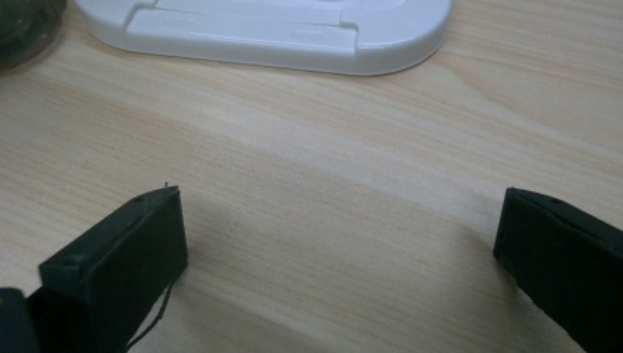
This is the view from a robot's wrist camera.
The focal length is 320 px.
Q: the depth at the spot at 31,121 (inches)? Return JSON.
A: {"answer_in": 5}
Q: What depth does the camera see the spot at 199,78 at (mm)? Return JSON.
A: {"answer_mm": 130}
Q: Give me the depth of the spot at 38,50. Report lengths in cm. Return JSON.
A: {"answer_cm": 14}
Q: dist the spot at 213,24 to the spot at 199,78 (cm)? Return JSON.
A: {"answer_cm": 2}
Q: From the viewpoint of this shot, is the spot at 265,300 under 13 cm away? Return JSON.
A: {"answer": true}
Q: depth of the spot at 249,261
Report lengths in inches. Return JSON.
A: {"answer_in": 4}
